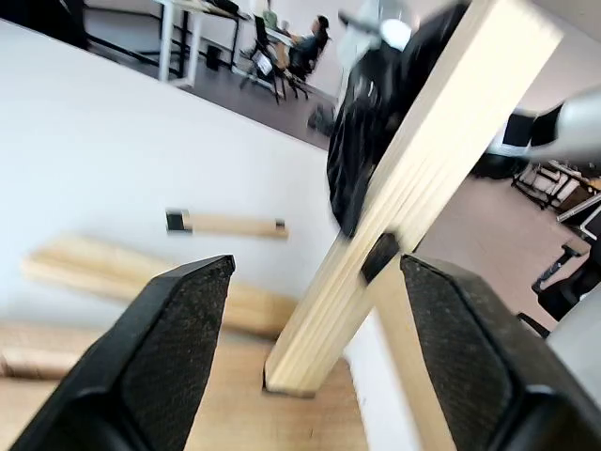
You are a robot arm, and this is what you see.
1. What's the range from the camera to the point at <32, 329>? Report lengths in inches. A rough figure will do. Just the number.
6
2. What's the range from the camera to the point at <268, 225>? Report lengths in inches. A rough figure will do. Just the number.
14
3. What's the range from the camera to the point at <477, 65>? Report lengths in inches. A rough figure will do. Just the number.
5
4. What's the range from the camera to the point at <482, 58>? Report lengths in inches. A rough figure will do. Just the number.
5
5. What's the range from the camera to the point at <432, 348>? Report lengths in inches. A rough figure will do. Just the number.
3
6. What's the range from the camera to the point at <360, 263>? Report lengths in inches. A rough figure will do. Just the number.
6
